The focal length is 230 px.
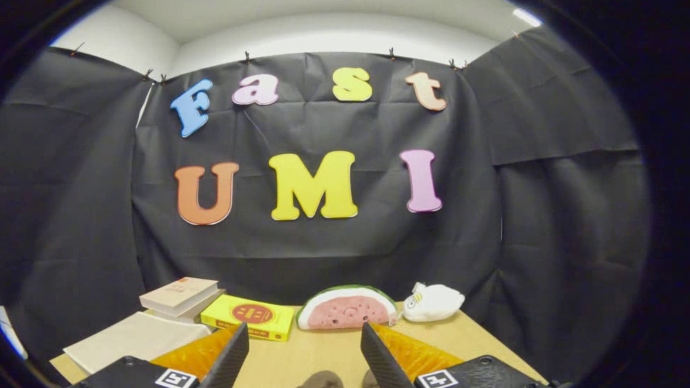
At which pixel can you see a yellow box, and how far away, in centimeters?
[250, 316], 53.7 centimeters

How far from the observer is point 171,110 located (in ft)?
3.244

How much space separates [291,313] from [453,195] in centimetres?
86.8

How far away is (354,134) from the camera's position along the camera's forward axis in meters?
1.006

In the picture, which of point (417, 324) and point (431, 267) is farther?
point (431, 267)

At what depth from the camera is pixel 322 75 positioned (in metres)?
1.051

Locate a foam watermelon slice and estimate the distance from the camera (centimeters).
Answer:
(347, 307), 57.9 centimeters

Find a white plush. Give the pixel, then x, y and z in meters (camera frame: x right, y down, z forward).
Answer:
(431, 302), at (0.269, 0.353, 0.574)

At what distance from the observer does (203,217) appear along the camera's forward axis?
884mm

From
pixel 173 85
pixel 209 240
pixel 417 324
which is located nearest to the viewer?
pixel 417 324

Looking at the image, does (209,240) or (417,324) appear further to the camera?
(209,240)

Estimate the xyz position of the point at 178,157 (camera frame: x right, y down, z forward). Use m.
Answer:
(-0.839, -0.248, 0.945)

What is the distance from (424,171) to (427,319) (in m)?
0.687

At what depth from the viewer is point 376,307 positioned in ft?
1.939

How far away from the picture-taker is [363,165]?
38.64 inches

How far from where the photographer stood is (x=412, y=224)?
94.5 centimetres

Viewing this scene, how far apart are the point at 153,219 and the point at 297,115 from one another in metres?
0.900

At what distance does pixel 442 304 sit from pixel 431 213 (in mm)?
493

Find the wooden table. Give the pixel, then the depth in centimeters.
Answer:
[277,383], 29.8 centimeters

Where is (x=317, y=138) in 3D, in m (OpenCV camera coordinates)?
(-0.115, -0.285, 0.985)

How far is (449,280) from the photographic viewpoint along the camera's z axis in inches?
35.52
